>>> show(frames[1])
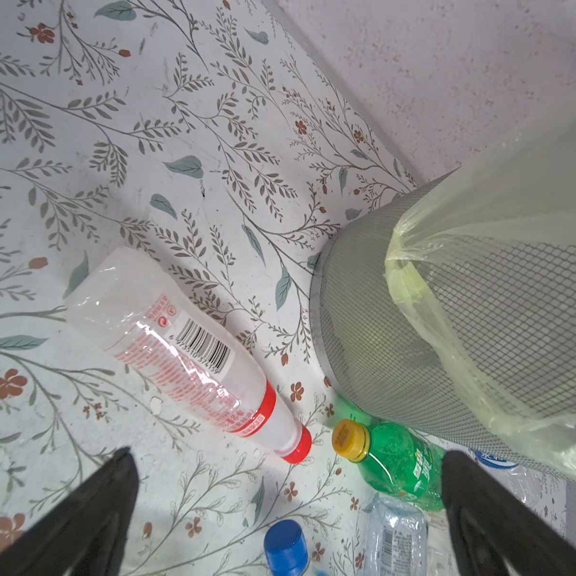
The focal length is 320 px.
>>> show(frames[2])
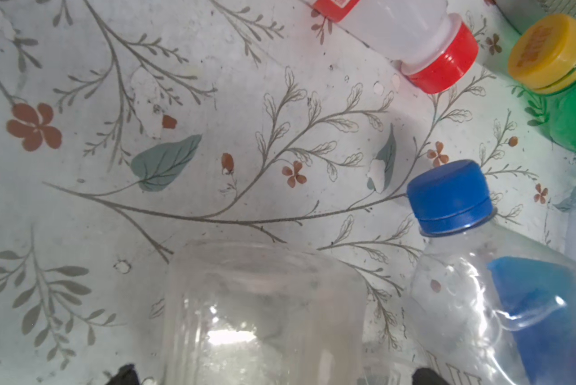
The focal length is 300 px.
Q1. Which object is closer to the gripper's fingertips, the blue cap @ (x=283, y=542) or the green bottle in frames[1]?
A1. The blue cap

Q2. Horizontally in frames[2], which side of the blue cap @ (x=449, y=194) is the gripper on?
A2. Left

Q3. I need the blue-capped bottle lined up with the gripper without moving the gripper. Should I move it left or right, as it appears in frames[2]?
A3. Left

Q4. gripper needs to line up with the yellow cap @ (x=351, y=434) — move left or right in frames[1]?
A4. Right

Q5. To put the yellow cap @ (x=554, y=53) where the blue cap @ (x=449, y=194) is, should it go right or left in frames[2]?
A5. Left

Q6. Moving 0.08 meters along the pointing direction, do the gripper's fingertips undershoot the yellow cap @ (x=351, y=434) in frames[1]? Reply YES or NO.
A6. YES

